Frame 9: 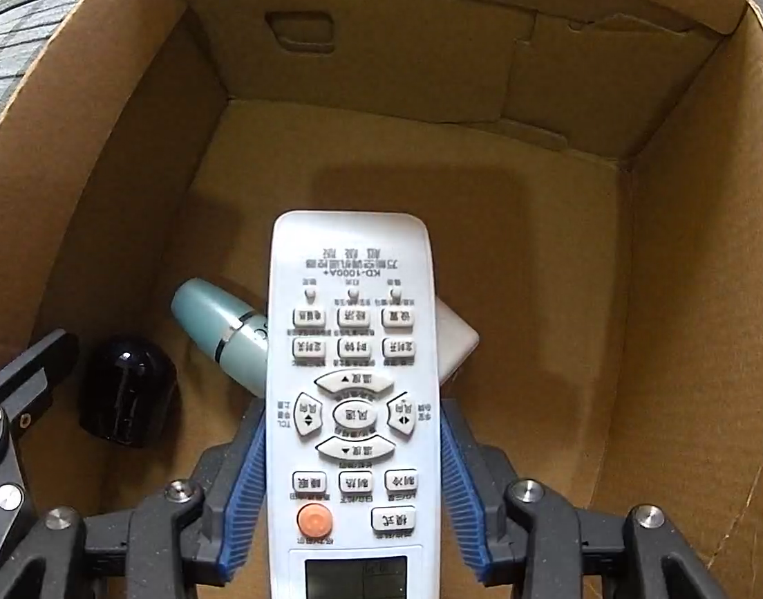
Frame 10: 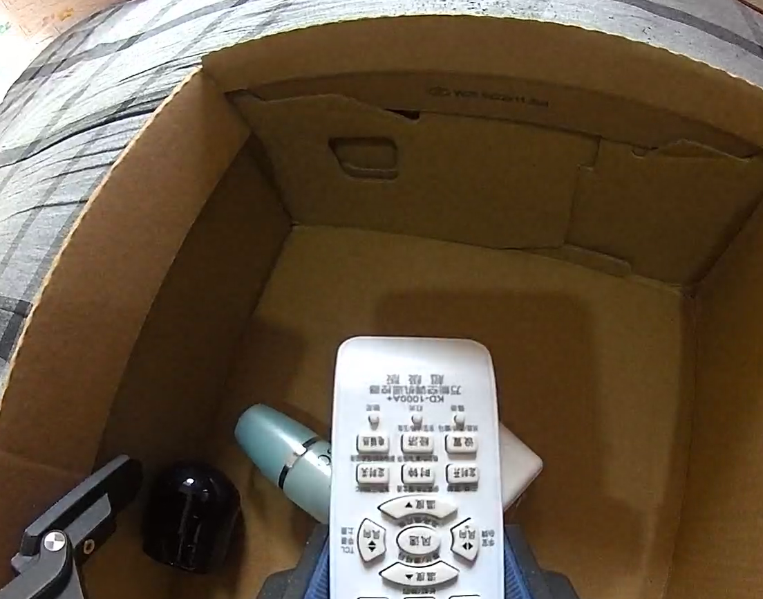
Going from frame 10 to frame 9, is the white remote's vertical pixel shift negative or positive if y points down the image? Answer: negative
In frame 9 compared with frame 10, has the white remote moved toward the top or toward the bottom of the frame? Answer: toward the top
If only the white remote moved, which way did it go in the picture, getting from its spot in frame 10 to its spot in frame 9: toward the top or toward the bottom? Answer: toward the top
